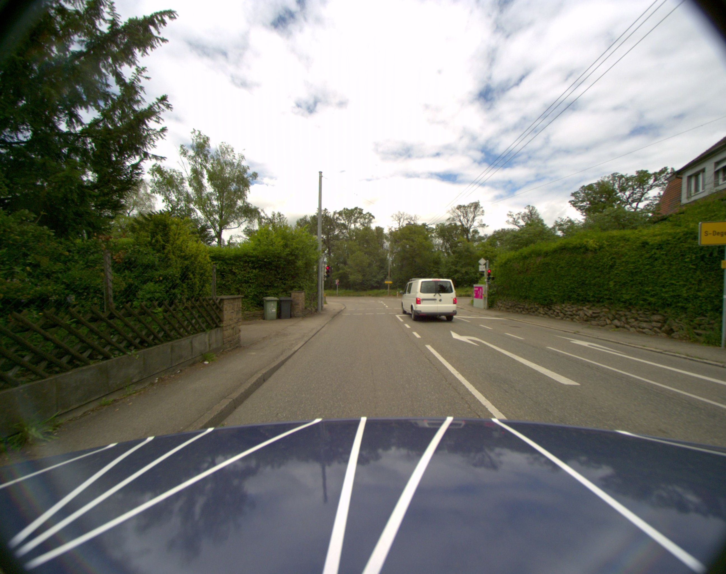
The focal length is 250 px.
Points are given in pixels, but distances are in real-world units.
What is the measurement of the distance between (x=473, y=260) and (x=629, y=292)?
37531mm

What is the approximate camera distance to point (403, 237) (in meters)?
47.1

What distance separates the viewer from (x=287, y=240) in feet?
40.9

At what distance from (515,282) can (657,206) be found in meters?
8.09

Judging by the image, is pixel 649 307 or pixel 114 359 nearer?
pixel 114 359

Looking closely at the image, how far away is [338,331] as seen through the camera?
10086 mm

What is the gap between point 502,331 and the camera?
962 cm

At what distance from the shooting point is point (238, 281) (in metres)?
11.3

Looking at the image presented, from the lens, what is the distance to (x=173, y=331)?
4235mm

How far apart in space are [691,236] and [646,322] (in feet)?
9.59

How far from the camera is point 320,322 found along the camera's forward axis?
40.5 feet

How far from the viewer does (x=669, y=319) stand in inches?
310

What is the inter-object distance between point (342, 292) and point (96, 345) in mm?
48885

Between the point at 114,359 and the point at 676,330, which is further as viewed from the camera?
the point at 676,330

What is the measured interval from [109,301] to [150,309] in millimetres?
659

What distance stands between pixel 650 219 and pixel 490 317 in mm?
9960

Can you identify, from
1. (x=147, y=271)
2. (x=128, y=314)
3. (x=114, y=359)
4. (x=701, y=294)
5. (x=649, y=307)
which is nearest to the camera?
(x=114, y=359)

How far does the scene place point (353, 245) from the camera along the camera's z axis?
5668 centimetres

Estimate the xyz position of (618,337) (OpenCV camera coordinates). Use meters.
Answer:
(8.77, 1.65, 8.82)

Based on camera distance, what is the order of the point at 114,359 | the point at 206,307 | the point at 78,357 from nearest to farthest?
the point at 78,357, the point at 114,359, the point at 206,307

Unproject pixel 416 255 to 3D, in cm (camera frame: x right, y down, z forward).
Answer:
(971, -639, 4806)

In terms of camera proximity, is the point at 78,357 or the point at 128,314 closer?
the point at 78,357

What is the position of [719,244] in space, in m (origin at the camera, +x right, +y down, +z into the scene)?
(9.05, -1.15, 6.50)
